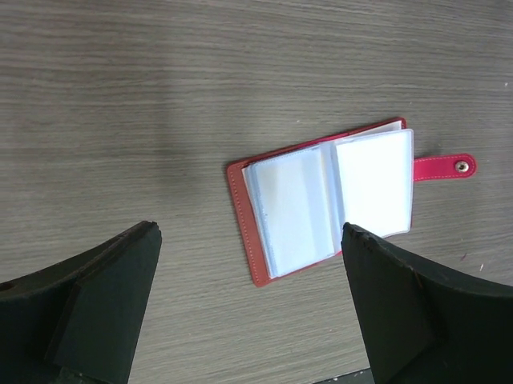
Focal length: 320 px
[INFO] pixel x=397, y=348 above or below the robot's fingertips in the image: below
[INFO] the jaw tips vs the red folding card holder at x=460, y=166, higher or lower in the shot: lower
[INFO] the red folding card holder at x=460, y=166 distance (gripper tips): 0.214 m
